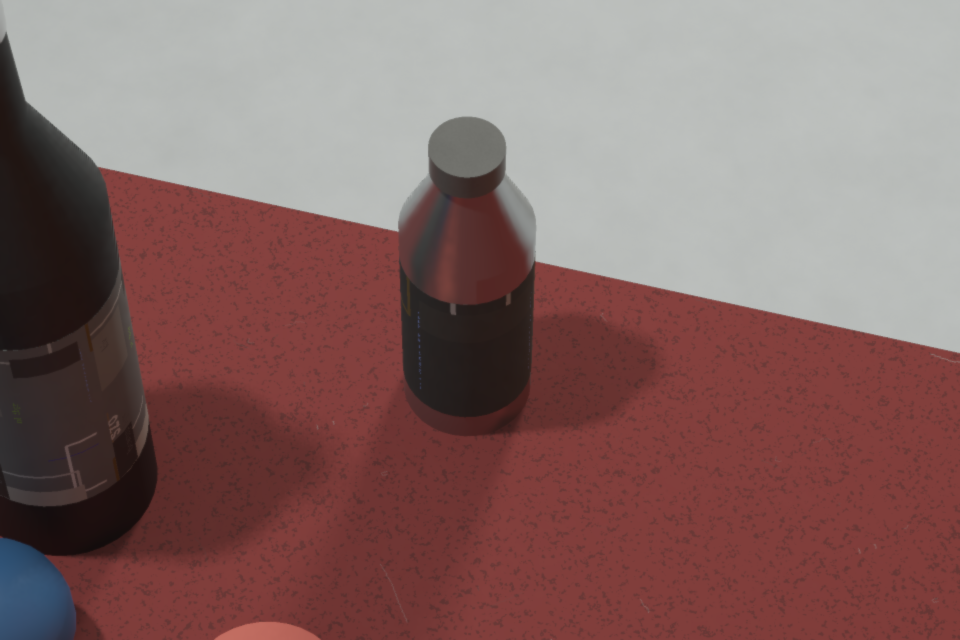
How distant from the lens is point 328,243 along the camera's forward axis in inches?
46.37

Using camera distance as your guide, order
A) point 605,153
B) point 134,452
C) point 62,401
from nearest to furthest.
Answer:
1. point 62,401
2. point 134,452
3. point 605,153

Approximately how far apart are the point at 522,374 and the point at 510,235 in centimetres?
9.6

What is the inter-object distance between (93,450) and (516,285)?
0.179 m

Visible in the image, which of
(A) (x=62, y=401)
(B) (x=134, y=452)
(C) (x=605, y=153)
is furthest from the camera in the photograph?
(C) (x=605, y=153)

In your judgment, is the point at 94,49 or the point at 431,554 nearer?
the point at 431,554

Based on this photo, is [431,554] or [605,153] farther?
[605,153]

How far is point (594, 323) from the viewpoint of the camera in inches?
45.39

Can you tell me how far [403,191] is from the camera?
207.1 cm

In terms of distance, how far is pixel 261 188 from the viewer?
2.072 m

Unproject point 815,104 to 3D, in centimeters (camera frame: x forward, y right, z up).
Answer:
(212.4, 27.2, 17.5)

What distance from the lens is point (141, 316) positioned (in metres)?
1.154

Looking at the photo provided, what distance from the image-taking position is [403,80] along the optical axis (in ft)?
7.012

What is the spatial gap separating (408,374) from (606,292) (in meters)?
0.108

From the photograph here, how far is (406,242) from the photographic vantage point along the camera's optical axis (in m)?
1.034

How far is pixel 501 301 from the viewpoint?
3.426 ft

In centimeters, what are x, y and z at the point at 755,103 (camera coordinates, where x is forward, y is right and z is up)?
(212.5, 22.3, 17.6)

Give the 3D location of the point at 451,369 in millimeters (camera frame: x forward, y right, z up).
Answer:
(1078, -12, -20)

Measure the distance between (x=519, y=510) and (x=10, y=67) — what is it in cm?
32.1

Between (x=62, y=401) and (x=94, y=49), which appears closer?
(x=62, y=401)

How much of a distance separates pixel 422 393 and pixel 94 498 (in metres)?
0.146

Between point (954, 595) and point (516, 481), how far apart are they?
0.187 metres

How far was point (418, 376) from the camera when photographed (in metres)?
1.097
